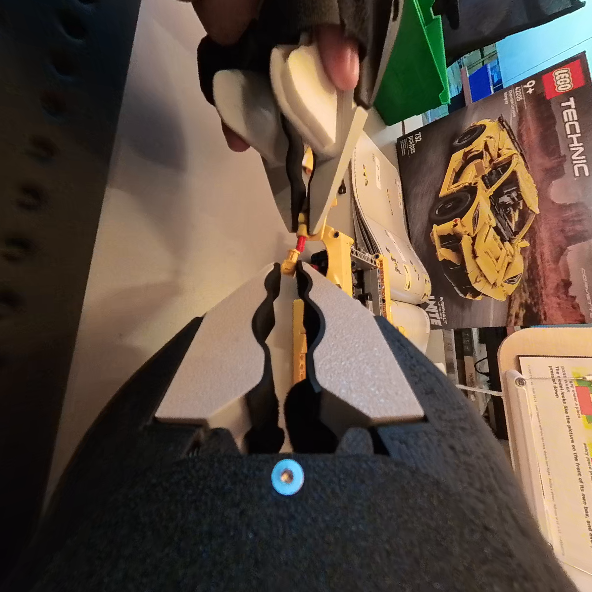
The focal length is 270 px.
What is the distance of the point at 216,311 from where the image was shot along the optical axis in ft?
0.321

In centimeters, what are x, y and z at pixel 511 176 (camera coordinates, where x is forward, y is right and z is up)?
(42.7, 34.0, 18.9)

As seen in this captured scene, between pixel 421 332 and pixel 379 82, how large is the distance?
0.371m

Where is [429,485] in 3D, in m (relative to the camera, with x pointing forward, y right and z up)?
(0.049, 0.024, -0.034)

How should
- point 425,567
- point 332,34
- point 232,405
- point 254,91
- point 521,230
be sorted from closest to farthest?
point 425,567 < point 232,405 < point 332,34 < point 254,91 < point 521,230

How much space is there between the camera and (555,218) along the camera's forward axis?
399 mm

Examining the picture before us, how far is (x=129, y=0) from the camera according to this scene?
0.489 feet

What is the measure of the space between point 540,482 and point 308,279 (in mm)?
446

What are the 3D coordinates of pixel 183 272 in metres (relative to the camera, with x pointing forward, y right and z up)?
(0.168, -0.072, 0.015)

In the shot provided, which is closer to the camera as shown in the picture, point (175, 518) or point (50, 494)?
point (175, 518)

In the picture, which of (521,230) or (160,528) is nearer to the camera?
(160,528)

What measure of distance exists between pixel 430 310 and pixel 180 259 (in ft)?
1.525

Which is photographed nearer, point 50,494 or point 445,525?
point 445,525

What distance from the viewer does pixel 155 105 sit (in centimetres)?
16.7

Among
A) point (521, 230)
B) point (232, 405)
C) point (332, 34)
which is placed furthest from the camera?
point (521, 230)

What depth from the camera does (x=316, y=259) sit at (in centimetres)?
26.2

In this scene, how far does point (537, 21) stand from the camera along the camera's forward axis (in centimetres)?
86.5

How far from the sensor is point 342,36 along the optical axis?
105mm

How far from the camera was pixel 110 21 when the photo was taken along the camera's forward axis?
0.135 metres

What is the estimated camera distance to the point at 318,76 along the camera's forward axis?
11.1cm

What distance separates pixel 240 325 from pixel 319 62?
113 mm

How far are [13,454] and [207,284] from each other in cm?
11.5

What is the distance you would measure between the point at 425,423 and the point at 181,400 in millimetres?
60
